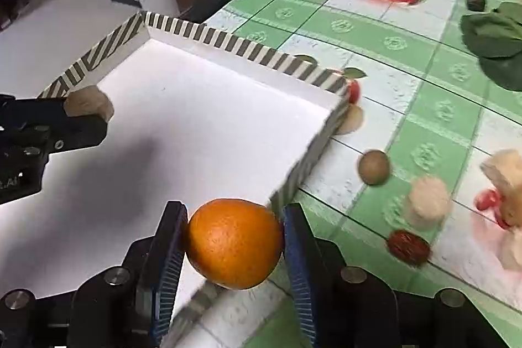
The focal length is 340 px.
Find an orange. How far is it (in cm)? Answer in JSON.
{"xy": [234, 239], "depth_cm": 10.0}
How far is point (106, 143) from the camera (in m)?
0.271
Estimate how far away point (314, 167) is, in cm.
22.5
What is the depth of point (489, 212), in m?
0.168
